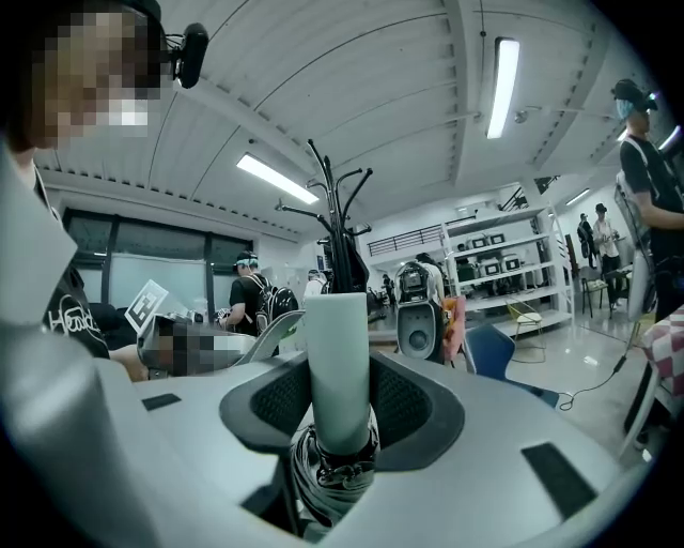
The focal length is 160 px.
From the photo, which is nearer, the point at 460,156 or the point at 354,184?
the point at 460,156

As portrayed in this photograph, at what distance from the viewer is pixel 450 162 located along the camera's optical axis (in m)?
2.001

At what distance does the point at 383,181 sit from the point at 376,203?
2.463 ft

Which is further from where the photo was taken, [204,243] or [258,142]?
[204,243]

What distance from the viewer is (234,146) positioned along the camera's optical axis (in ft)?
4.398

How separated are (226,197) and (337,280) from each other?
2.746 meters

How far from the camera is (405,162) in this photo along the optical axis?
81.28 inches

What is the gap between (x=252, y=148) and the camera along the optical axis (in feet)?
4.772

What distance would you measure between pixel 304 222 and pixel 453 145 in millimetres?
3226

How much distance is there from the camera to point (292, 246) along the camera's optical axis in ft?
13.544

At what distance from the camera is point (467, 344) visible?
0.666 meters

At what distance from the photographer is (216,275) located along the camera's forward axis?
2.613m

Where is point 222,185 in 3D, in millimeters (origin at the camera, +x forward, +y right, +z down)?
(1888, -1750, -1278)

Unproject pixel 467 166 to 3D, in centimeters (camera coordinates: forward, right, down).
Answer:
(197.3, 208.1, -175.3)

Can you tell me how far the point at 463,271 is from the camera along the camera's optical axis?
6.763ft

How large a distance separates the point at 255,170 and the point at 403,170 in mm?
2160

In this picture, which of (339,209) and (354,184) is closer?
(339,209)
